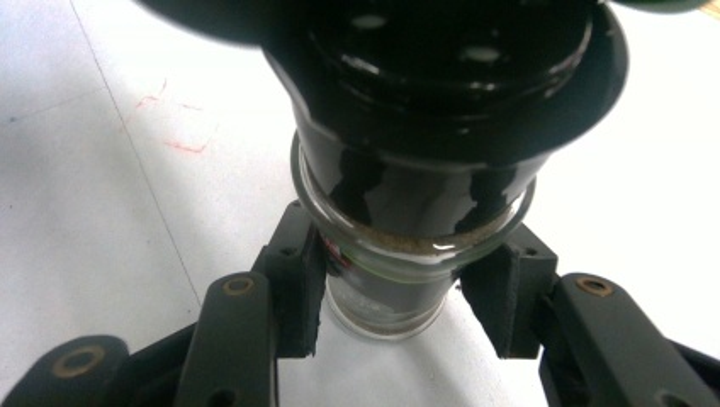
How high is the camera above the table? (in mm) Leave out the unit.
130
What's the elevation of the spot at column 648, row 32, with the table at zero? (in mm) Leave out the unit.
0
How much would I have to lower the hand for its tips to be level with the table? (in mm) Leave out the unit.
28
